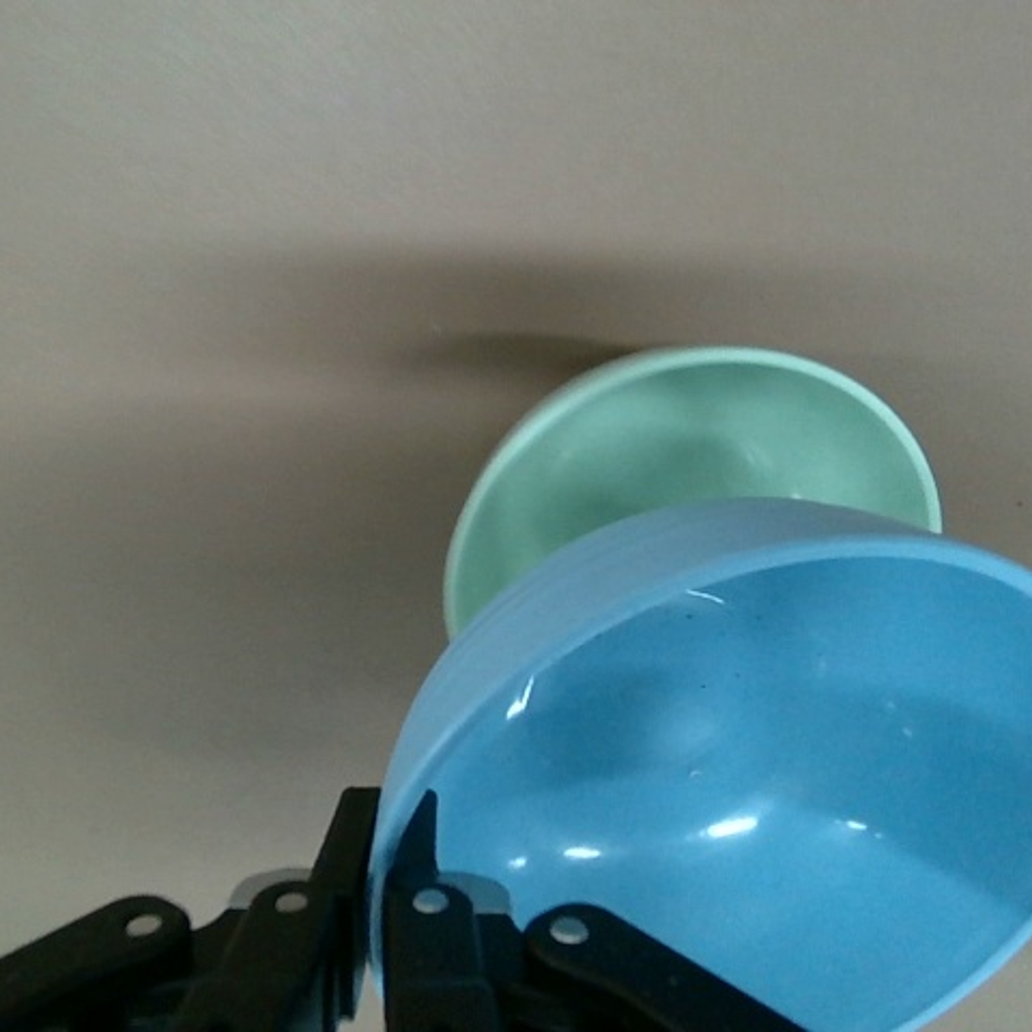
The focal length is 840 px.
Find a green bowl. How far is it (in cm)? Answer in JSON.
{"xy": [686, 463], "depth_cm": 26.6}
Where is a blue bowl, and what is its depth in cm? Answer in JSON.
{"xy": [775, 775], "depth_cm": 17.4}
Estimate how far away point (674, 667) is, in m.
0.174
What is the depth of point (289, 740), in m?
0.316
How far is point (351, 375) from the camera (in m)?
0.256
